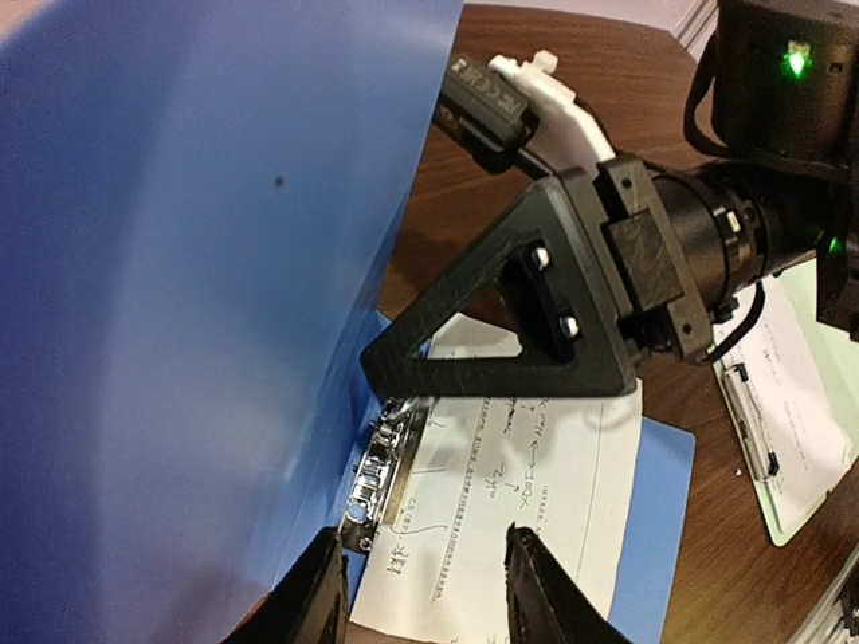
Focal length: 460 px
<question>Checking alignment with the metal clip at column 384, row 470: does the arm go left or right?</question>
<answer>left</answer>
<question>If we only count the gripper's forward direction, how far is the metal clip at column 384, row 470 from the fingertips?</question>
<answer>0.113 meters</answer>
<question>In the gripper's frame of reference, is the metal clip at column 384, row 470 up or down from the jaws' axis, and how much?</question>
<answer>down 0.085 meters</answer>
